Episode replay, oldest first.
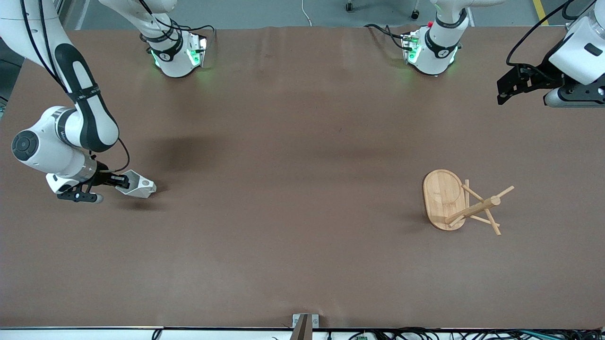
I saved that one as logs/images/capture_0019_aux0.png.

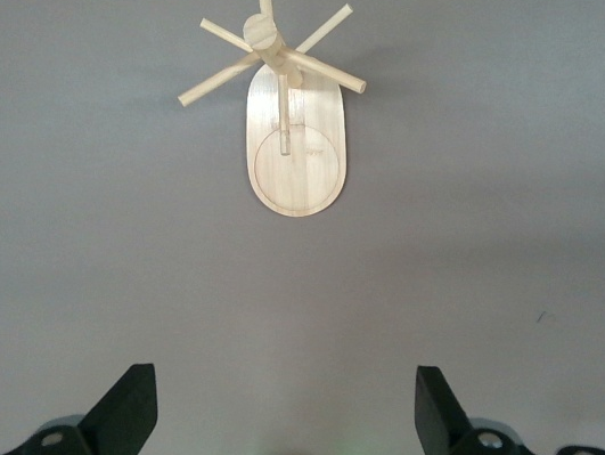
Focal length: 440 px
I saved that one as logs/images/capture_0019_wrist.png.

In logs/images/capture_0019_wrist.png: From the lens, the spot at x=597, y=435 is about 27 in away.
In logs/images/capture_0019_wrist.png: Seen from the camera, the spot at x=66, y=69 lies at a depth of 24 in.
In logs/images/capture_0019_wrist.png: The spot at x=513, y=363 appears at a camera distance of 26 in.
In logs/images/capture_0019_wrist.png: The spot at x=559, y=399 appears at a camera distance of 27 in.
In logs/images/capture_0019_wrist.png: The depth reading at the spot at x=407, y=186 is 24 in.
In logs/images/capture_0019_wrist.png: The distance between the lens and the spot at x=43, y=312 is 27 in.
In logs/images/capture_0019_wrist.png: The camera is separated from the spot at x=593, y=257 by 25 in.
